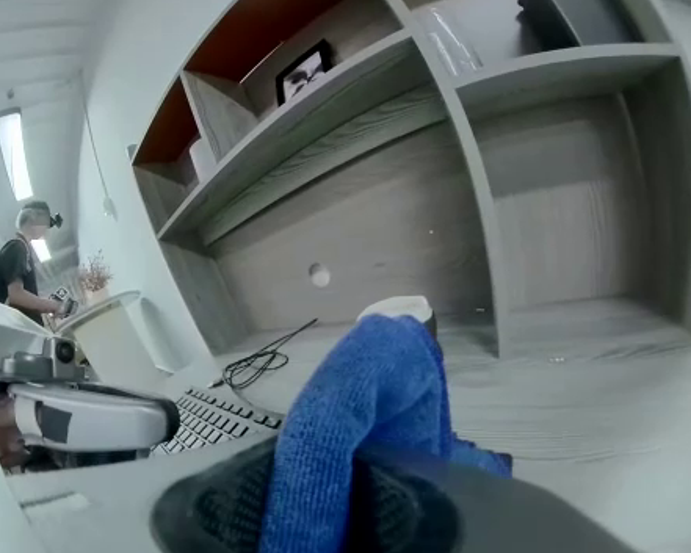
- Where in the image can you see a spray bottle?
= not found
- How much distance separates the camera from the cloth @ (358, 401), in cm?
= 7.7
